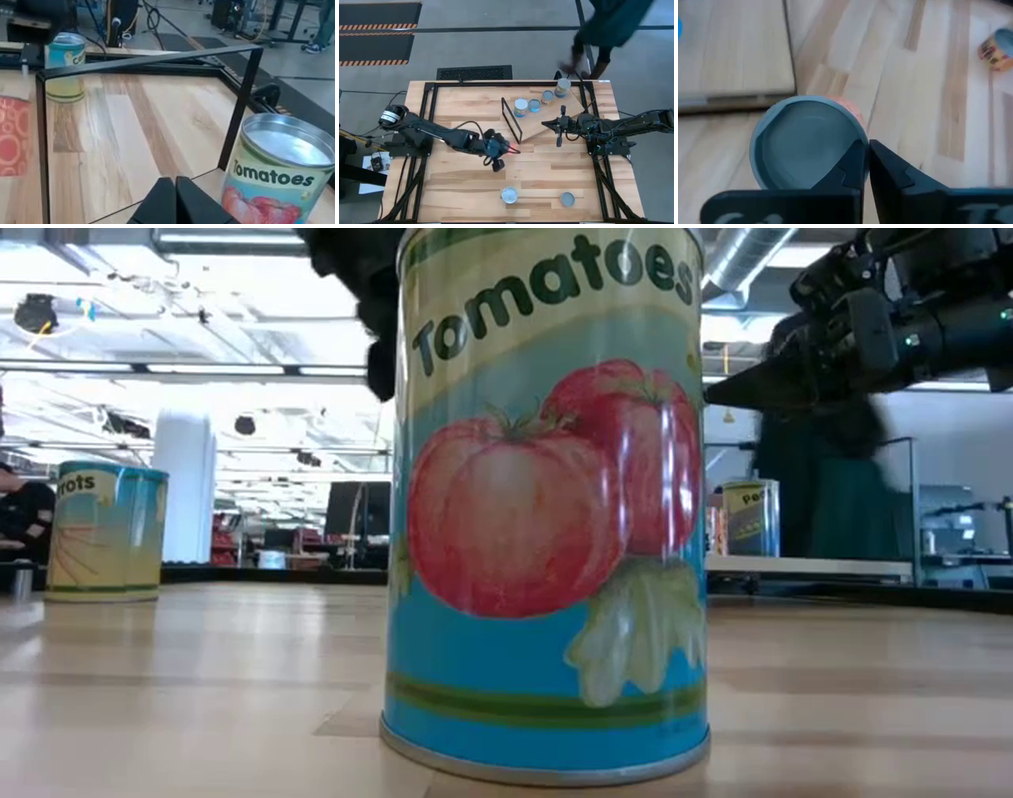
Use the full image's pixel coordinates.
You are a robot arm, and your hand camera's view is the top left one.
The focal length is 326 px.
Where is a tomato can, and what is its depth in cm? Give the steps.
Position in the image: (279, 191)
Edges: (234, 153), (318, 199)
Size in pixels = sqrt((318 - 234)**2 + (199 - 153)**2) = 96 px
Actual size ~ 6.2 cm
Distance from the camera = focal length * actual size / size in pixels = 326 * 6.2 / 96 = 21.1 cm
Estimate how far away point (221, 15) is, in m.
4.777
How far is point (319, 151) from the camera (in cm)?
21.2
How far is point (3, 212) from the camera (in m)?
0.321
